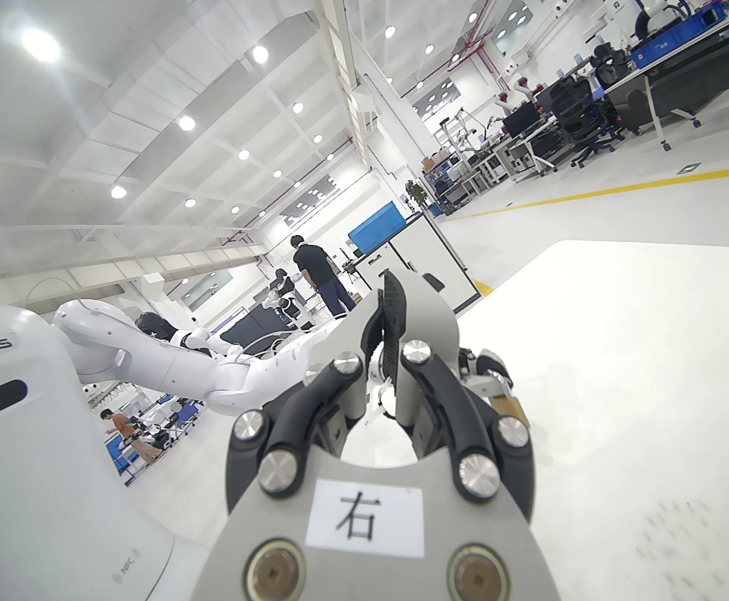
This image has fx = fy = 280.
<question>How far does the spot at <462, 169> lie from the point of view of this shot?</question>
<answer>5.91 m</answer>
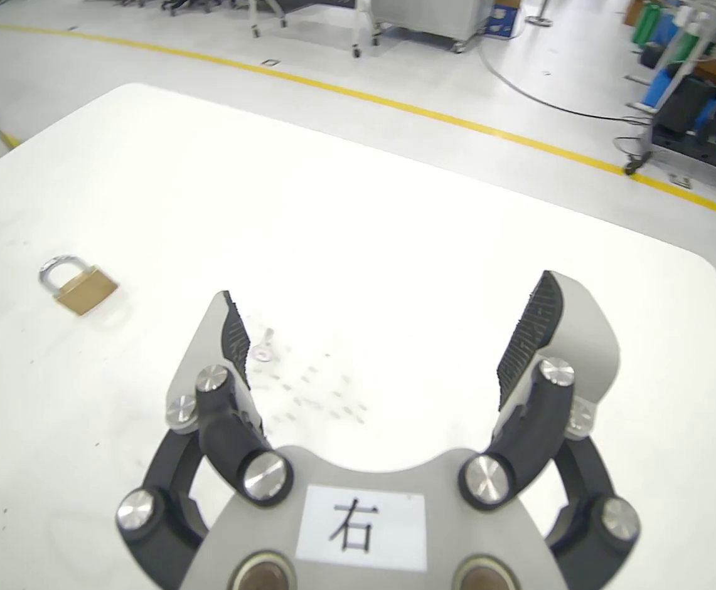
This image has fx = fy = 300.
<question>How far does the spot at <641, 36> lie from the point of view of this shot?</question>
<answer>2.42 m</answer>
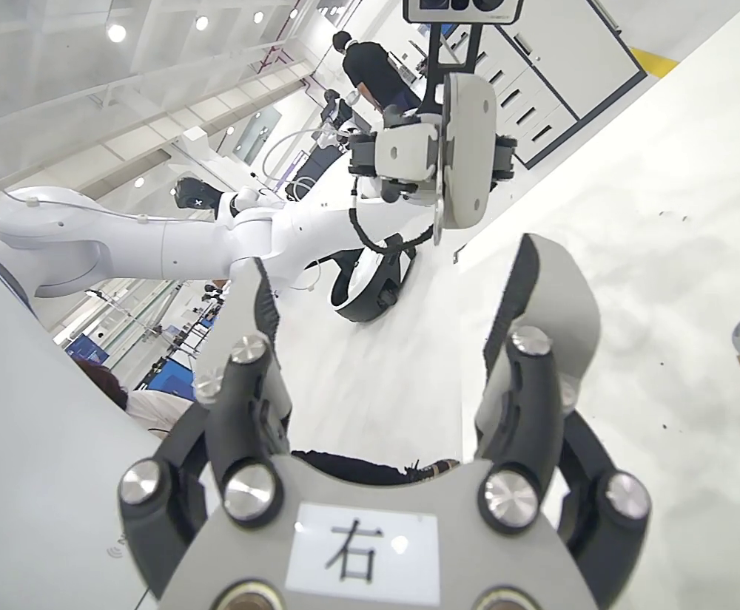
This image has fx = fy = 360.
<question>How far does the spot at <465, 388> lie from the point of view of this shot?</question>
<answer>0.39 m</answer>
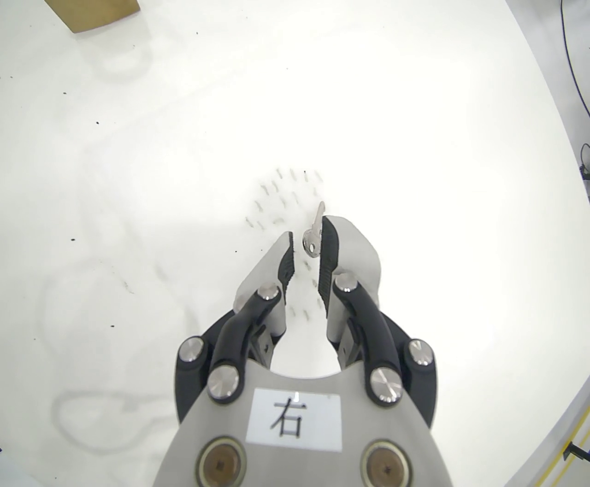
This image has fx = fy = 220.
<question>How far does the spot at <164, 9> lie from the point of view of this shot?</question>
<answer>0.13 m</answer>
